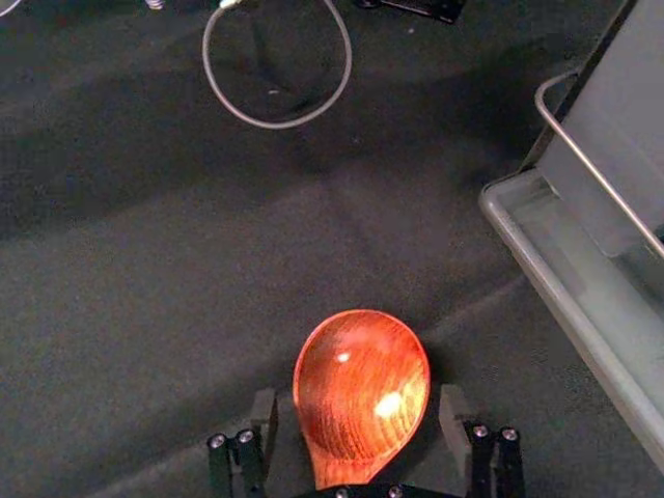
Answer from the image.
Any idea how wide the spoon bowl @ (363, 384) is? 6.2 centimetres
